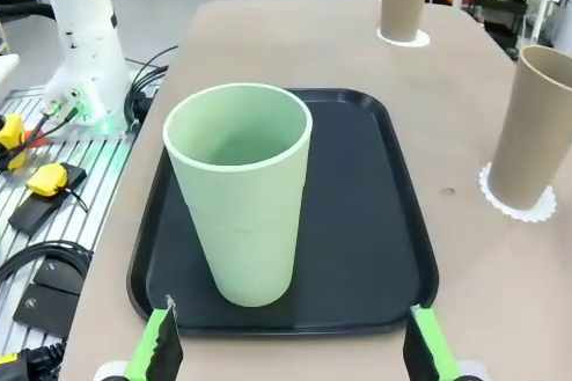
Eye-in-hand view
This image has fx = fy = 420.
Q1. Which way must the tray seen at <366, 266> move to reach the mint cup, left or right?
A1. left

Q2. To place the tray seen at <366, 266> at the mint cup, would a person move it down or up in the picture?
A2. up

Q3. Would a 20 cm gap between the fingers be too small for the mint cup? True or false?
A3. false

